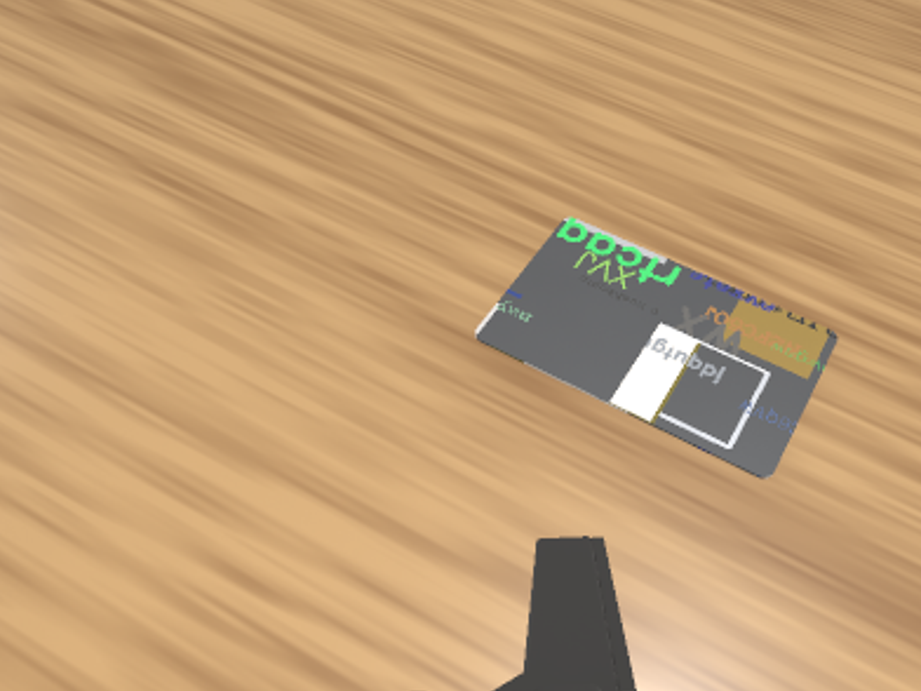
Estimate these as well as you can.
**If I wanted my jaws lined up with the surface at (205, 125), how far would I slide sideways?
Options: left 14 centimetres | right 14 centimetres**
left 14 centimetres

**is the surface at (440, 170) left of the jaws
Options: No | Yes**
Yes

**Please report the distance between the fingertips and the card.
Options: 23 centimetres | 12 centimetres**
12 centimetres

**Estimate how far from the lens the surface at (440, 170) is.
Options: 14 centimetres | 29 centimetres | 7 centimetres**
29 centimetres

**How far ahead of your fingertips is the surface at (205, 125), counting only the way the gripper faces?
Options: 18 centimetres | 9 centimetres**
18 centimetres

